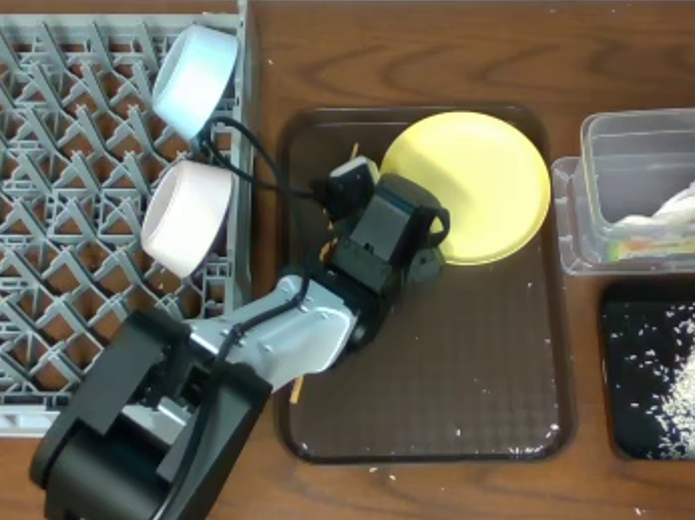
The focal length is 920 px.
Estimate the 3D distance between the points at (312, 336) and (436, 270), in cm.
26.4
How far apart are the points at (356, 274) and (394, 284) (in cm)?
5.9
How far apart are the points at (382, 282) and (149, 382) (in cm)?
25.2
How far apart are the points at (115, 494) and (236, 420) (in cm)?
7.8
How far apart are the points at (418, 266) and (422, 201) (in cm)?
12.5
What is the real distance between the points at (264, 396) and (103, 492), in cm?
10.3
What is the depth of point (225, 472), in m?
0.528
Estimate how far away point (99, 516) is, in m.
0.507
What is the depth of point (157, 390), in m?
0.548
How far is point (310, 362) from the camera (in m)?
0.654
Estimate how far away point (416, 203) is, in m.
0.731
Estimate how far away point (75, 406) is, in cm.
51.3
